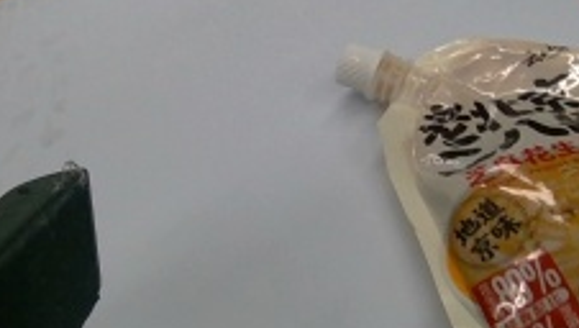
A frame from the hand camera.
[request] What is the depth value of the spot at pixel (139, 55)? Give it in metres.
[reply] About 0.298 m.
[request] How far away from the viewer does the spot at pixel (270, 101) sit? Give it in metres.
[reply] About 0.248 m.
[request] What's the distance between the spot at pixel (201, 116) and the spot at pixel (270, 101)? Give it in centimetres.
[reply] About 3.3 cm.
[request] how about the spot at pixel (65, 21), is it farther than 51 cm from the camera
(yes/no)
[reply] No.
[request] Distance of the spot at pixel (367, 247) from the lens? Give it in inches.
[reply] About 7.4 in.
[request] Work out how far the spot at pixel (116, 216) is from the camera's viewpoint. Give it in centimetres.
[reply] About 22.6 cm.
